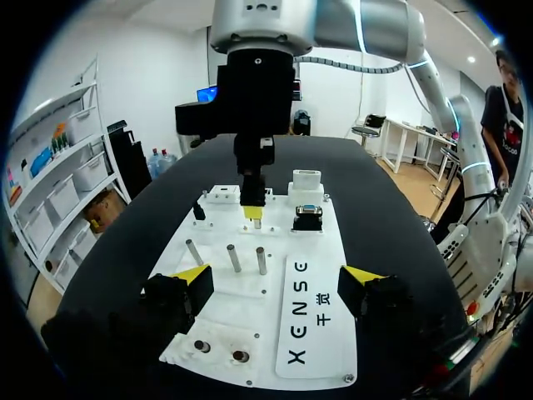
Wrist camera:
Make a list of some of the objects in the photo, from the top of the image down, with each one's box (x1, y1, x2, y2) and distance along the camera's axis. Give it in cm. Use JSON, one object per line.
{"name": "white connector block", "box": [293, 170, 321, 191], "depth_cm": 27.7}
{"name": "white connector block", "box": [207, 185, 240, 204], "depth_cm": 30.2}
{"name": "white plastic board", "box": [150, 195, 357, 391], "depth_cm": 14.9}
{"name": "metal peg", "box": [186, 239, 204, 266], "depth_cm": 17.6}
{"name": "metal peg", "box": [227, 244, 242, 272], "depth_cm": 17.6}
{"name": "metal peg", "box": [257, 247, 267, 275], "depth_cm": 16.8}

